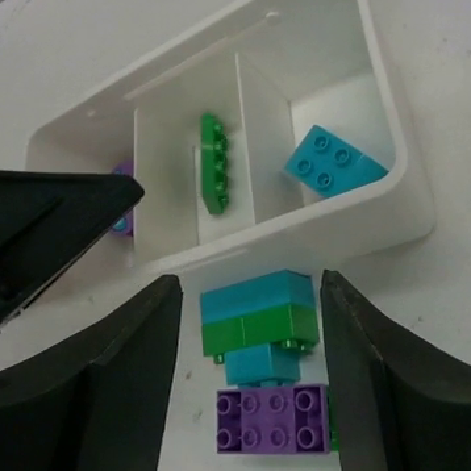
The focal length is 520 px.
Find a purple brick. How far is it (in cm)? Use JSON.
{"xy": [282, 420], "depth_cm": 25.2}
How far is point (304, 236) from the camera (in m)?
0.24
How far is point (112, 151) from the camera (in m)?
0.40
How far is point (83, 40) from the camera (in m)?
0.56
